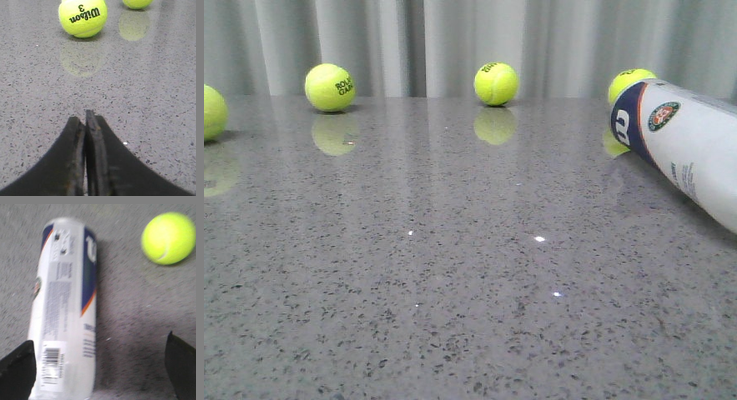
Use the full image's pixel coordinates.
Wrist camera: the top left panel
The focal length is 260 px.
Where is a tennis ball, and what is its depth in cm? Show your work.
Location: (82, 11)
Edge pixels: (60, 3), (105, 22)
Span in the image = √((105 - 60)² + (22 - 3)²) = 49 px
Real span ≈ 6.6 cm
Distance from the camera = focal length × real span / span in the image = 260 × 6.6 / 49 = 35.0 cm
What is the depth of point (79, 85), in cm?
26.5
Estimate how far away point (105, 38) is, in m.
0.38
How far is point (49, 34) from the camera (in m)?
0.39
